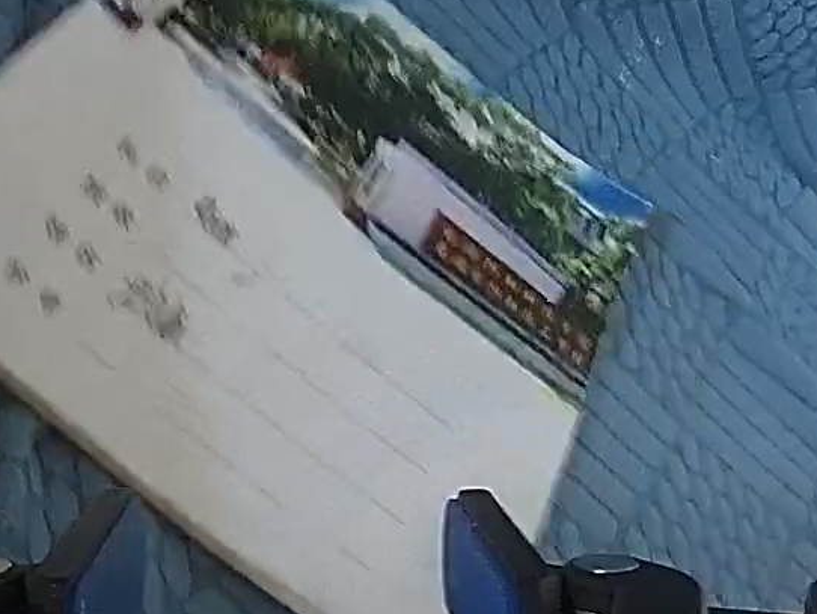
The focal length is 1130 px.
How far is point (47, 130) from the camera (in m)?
0.258
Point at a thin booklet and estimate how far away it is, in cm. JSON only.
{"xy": [237, 227], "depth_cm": 27.7}
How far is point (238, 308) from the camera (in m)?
0.265
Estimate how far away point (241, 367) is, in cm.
25.7
